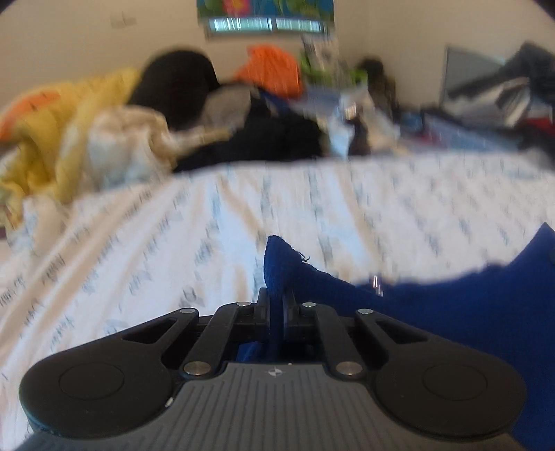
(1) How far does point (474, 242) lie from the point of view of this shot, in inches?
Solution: 9.6 in
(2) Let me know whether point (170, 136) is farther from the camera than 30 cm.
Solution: yes
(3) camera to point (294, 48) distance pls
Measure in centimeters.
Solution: 177.5 cm
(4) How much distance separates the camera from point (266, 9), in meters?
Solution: 1.467 m
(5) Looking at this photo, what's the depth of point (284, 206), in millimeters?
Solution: 318 mm
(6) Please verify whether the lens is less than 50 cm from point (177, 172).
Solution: yes
